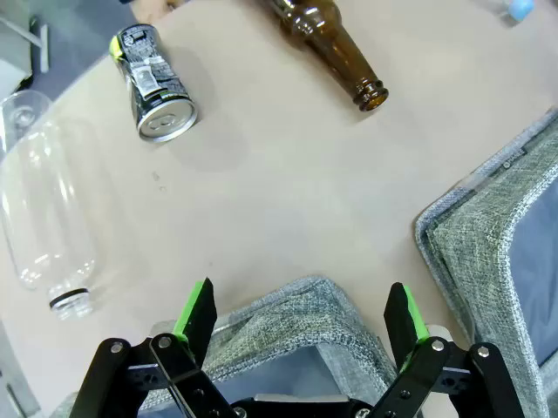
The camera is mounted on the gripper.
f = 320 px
The depth of the spot at (356, 101) is 22.0 centimetres.
Of the two, the spot at (371, 372) and the spot at (45, 20), the farther is the spot at (45, 20).
The spot at (356, 101) and the spot at (54, 183) are 31.4 centimetres apart.
Between the spot at (485, 220) and the spot at (147, 178), the object deeper in the scene is the spot at (147, 178).
The depth of the spot at (418, 71) is 23.9 centimetres.
The scene depth at the spot at (54, 183) is 28.5 centimetres.
As the crow flies, the spot at (371, 372) to the spot at (418, 71) is 23.9 centimetres.
In the real scene, the spot at (485, 220) and the spot at (147, 178) are separated by 26.0 centimetres, point to point.
